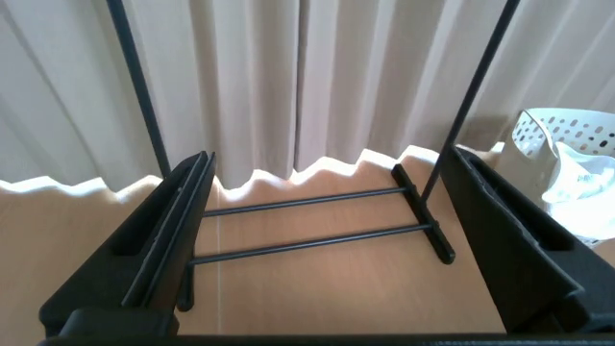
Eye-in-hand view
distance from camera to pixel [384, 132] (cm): 116.7
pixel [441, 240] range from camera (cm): 95.4
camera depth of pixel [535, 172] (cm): 82.4
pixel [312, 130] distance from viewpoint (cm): 105.8
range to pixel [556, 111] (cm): 99.4
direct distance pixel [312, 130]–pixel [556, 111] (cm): 78.1
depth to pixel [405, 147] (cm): 119.8
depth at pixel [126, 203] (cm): 105.1
